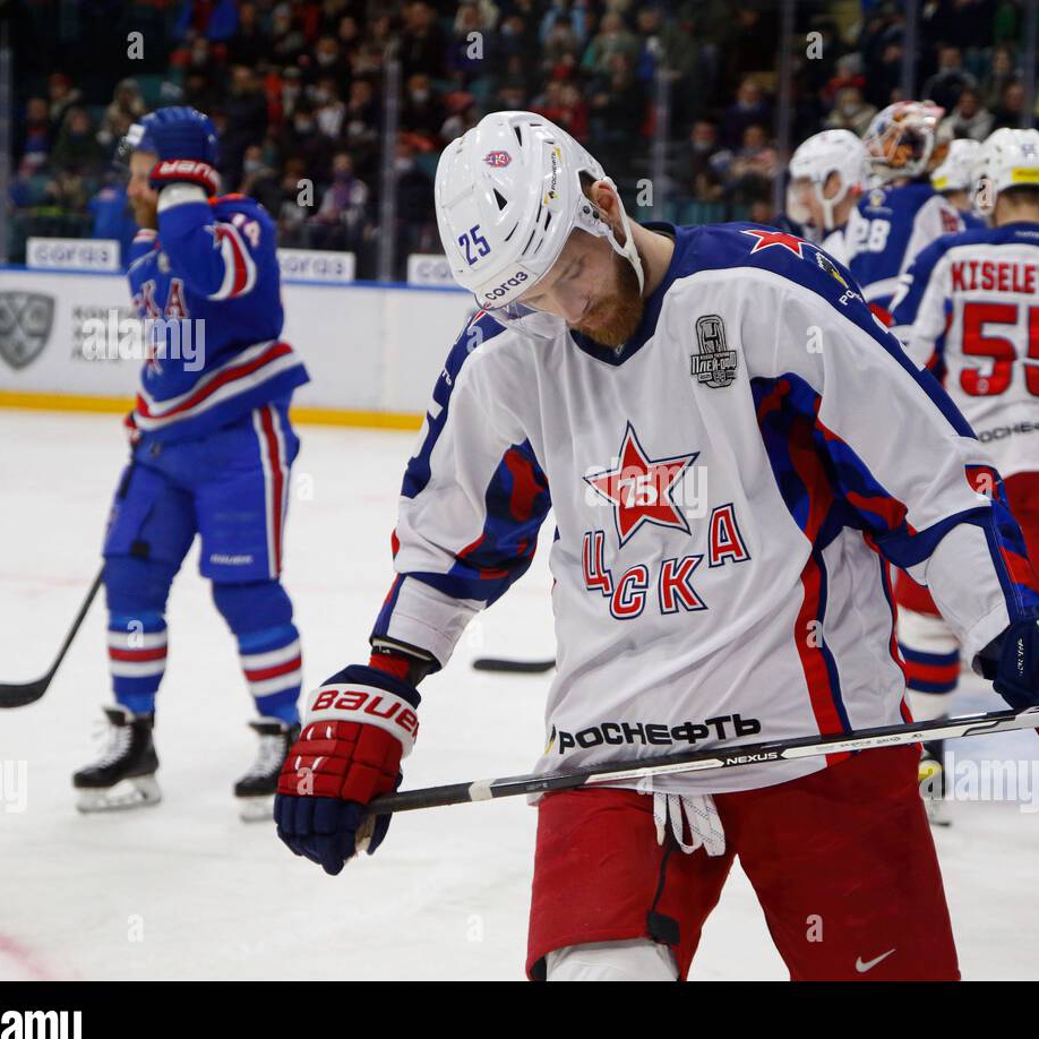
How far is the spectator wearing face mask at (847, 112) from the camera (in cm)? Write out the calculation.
Edge pixels: (854, 85), (836, 128)
True span ≈ 26.3 cm
Span in pixels = √((854 - 836)² + (128 - 85)²) = 47 px
Focal length ≈ 1770 px
Depth = focal length · true span / span in pixels = 1770 · 26.3 / 47 = 990.4 cm
